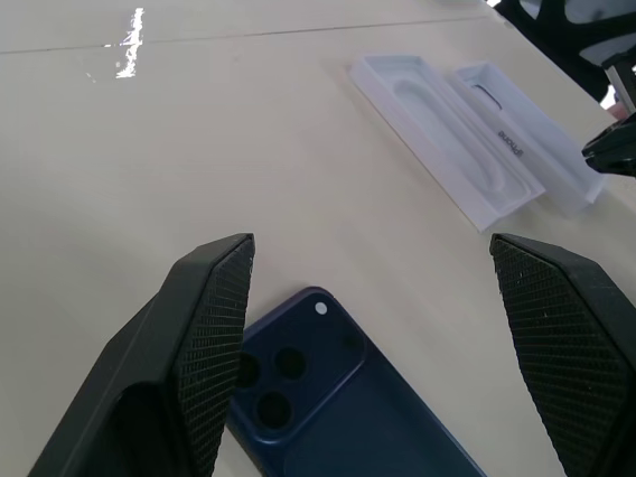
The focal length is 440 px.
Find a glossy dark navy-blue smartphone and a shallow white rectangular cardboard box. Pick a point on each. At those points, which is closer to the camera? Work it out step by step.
Glossy dark navy-blue smartphone: pixel (323, 409), depth ≈ 18.3 cm
Shallow white rectangular cardboard box: pixel (476, 169), depth ≈ 36.9 cm
Comparison: 18.3 < 36.9
Closer to the camera: glossy dark navy-blue smartphone
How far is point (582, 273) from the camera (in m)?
0.076
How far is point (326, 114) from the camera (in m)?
0.317
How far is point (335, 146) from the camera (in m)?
0.300
